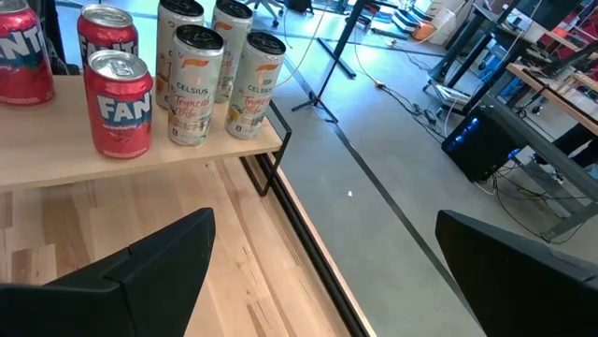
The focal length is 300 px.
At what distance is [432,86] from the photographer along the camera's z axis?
386.2 centimetres

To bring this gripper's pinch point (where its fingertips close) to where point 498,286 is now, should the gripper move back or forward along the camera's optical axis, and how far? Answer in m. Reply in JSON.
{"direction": "back", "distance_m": 0.029}

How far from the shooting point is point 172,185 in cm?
55.7

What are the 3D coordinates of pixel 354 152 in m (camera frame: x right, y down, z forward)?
(0.386, -0.132, 2.336)

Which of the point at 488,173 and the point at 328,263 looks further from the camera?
the point at 488,173

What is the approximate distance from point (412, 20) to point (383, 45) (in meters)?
1.181

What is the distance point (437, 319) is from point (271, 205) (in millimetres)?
1442

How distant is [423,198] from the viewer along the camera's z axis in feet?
7.372

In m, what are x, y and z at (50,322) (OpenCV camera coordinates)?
(-0.037, 0.022, 0.043)

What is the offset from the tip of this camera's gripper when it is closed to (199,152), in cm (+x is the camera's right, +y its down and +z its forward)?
(-16.3, -4.3, 33.0)

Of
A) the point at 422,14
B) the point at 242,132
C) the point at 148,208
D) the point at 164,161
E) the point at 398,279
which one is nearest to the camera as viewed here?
the point at 164,161

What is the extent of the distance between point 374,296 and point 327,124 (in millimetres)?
1367

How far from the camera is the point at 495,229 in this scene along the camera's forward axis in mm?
87

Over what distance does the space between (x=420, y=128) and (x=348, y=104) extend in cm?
78.6

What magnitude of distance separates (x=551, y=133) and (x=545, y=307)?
150.73 inches

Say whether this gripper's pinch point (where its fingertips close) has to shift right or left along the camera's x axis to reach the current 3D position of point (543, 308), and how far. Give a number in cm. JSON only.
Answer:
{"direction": "right", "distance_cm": 4.3}

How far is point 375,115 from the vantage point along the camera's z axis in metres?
2.847

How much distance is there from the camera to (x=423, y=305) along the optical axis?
1.618 meters

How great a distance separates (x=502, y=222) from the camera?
2.405 meters

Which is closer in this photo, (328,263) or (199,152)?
(199,152)

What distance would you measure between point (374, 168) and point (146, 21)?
7.324 feet

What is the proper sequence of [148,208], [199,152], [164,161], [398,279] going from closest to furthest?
1. [164,161]
2. [199,152]
3. [148,208]
4. [398,279]

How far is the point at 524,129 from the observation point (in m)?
2.389

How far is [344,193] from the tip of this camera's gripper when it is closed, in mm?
1899

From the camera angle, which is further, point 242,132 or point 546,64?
point 546,64

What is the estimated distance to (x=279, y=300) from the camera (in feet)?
1.595

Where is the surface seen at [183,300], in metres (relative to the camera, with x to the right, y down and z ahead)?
(-0.033, 0.036, 0.083)
